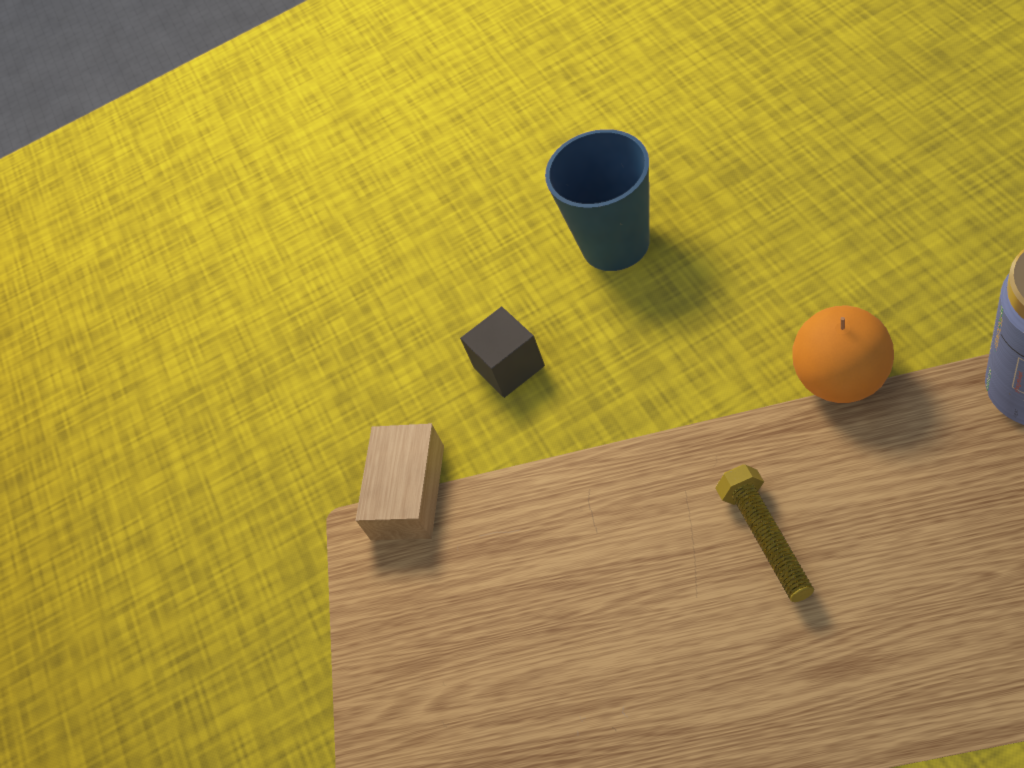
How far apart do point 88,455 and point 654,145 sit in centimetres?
49.8

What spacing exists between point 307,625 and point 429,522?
0.338 feet

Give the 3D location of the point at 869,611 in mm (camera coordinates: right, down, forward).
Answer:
(207, 132, 668)

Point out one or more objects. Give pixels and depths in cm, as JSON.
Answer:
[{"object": "bolt", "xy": [764, 529], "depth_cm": 69.0}, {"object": "cup", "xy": [599, 180], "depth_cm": 84.7}]

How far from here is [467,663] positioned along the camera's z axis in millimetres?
708

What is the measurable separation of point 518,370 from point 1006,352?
1.025 ft

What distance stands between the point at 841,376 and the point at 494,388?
0.24m

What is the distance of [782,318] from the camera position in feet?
2.60

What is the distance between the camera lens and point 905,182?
0.83 meters

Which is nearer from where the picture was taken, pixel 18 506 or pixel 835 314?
pixel 835 314

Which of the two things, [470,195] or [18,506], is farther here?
[470,195]

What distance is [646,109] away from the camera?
3.070ft

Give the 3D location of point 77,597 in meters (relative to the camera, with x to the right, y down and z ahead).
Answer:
(-0.303, 0.149, 0.802)

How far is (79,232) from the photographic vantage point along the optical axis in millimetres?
1015

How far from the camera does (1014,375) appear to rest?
0.67 meters

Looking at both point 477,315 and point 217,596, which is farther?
point 477,315

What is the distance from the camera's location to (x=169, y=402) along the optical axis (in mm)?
882

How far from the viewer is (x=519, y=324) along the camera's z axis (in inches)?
31.33
